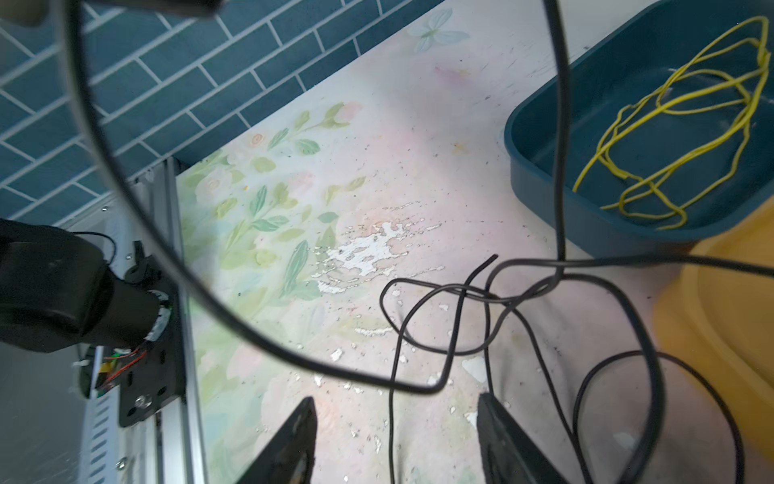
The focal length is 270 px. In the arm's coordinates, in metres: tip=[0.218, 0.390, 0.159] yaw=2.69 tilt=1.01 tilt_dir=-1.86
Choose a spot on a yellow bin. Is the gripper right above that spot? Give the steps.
Yellow bin: pixel (713, 311)
Going straight down, the gripper lands at: (437, 416)
Offset right in the picture ≈ 0.170 m
Offset up in the picture ≈ 0.047 m
Picture right, in the arm's axes = (cos(yaw), sin(yaw)) = (cos(2.69), sin(2.69)) = (-0.900, 0.436)
Picture up, in the arm's axes = (-sin(yaw), cos(yaw)) = (-0.436, -0.900)
Move = offset right · picture right + offset up · picture up = 0.170 · (-0.900, 0.436) + 0.047 · (-0.436, -0.900) = (-0.173, 0.032) m
New position = tip + move = (0.218, 0.390) + (-0.173, 0.032) = (0.045, 0.422) m
Distance to move = √((-0.173)² + 0.032²) = 0.176 m
Lined up (within 0.02 m)? 0.176 ≥ 0.02, so no
